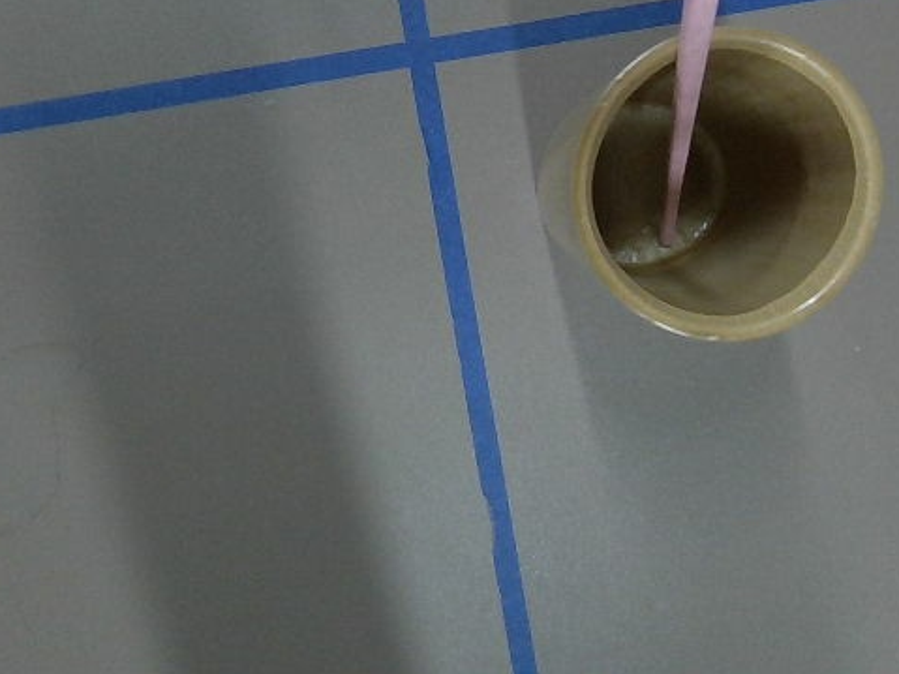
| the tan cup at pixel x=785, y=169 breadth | 3 inches |
